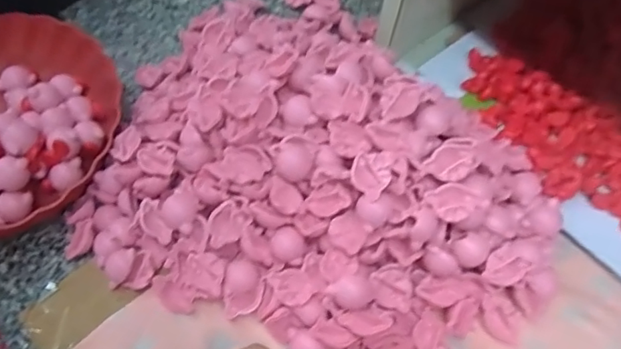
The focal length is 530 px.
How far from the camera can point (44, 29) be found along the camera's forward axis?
1.698 ft

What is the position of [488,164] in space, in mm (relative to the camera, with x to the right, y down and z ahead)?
(141, -7, 439)

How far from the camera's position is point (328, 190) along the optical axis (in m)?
0.427

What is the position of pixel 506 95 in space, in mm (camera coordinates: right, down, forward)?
(179, -72, 511)

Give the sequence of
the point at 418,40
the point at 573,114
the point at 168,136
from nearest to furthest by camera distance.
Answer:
the point at 168,136, the point at 573,114, the point at 418,40

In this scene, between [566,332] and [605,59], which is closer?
[566,332]

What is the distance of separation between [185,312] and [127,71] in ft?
0.908

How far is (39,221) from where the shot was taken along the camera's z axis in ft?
1.409

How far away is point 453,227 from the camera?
42.2 centimetres

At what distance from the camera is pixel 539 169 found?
476mm

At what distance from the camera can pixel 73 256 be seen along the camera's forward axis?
42.7cm

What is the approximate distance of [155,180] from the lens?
0.424m

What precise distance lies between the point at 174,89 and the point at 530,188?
326 millimetres

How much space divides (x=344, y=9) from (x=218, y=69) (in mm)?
183

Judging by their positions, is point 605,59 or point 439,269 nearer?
point 439,269

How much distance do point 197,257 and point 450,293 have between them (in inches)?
7.85

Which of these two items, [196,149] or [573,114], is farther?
[573,114]

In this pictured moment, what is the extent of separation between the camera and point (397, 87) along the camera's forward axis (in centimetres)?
44.1

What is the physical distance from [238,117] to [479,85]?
0.790 feet

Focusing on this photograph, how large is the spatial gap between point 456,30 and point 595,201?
0.221 metres

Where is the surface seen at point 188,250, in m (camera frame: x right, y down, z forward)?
(-0.098, 0.061, 0.413)

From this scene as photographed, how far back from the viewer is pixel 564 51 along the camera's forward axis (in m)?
0.530

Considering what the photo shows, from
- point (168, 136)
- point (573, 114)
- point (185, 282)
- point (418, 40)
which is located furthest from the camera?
point (418, 40)
